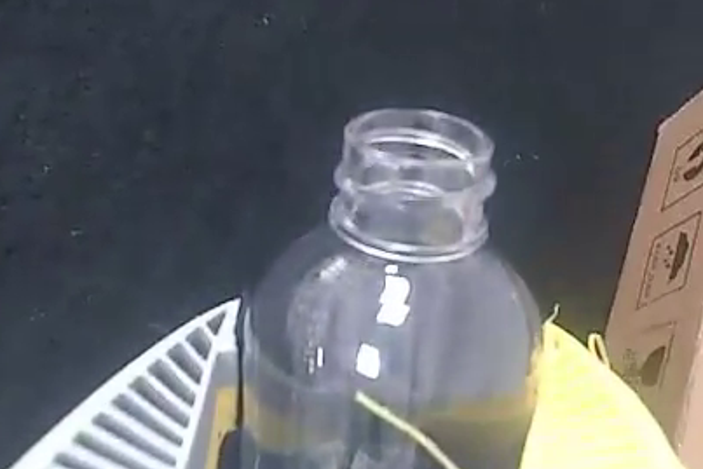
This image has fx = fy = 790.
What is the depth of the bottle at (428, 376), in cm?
11.4
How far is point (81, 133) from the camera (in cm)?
21.6
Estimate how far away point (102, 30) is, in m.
0.228
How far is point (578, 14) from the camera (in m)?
0.267
